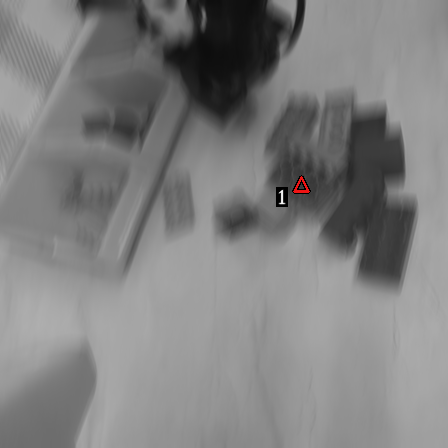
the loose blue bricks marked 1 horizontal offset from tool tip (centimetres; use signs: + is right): +2.5
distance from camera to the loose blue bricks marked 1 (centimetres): 34.3
